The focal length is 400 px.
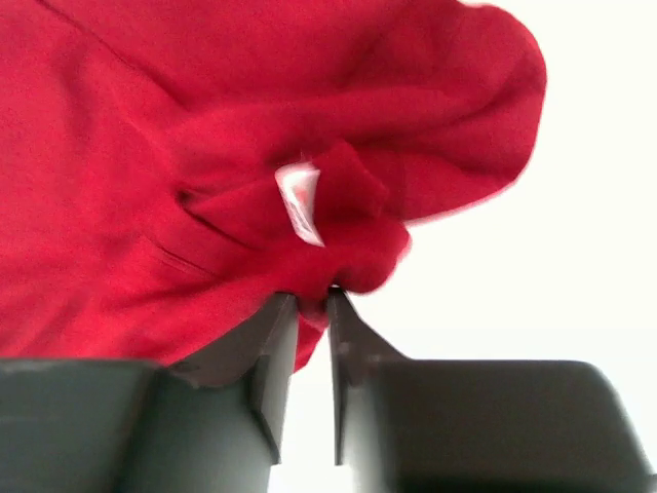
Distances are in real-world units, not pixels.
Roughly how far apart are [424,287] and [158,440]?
20.6cm

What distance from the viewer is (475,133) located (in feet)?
0.484

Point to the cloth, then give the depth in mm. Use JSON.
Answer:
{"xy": [205, 134], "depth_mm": 152}

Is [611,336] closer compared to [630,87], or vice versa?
[630,87]

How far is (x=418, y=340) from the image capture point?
252 mm

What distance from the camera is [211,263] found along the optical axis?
0.171 m

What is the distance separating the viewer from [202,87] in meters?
0.156

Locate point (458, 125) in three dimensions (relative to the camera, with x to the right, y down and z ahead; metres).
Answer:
(0.048, -0.047, 0.148)

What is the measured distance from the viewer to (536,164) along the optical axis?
197 mm

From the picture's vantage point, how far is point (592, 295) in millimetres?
240

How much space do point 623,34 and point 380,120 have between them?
0.383ft

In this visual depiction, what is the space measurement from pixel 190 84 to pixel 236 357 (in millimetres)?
119

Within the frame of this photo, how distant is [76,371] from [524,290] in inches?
9.60

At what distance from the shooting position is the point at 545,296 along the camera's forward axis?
0.784 ft

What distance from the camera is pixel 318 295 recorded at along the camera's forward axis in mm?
142

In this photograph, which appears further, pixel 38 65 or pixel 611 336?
pixel 611 336

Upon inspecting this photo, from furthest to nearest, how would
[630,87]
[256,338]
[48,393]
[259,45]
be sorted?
[630,87] > [259,45] > [256,338] > [48,393]

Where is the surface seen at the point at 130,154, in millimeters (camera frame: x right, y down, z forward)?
(-83, -41, 167)

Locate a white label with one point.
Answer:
(299, 202)
